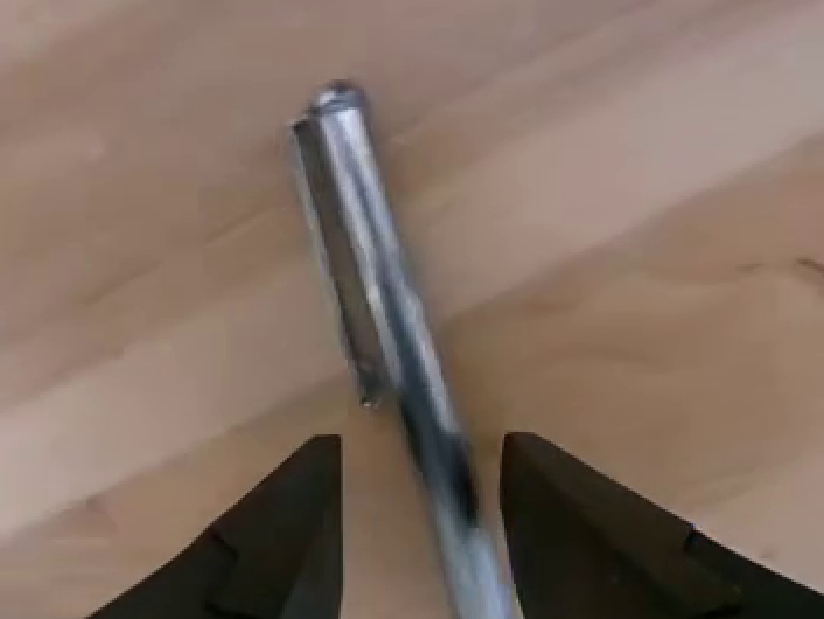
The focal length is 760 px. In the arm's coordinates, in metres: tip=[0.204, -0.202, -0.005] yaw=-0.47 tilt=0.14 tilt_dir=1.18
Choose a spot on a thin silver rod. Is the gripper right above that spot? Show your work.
Thin silver rod: pixel (381, 311)
Where the gripper would land: (423, 468)
Error right in the picture ≈ -0.006 m
Error up in the picture ≈ 0.023 m
Picture right, in the arm's axes = (cos(yaw), sin(yaw)) = (cos(-0.47), sin(-0.47)) = (0.892, -0.453)
Picture up, in the arm's axes = (-sin(yaw), cos(yaw)) = (0.453, 0.892)
Move = error right · picture right + error up · picture up = -0.006 · (0.892, -0.453) + 0.023 · (0.453, 0.892) = (0.005, 0.023) m
New position = tip + move = (0.204, -0.202) + (0.005, 0.023) = (0.209, -0.179) m
Distance to move = √(0.005² + 0.023²) = 0.024 m
Lined up (within 0.02 m)? 0.024 ≥ 0.02, so no
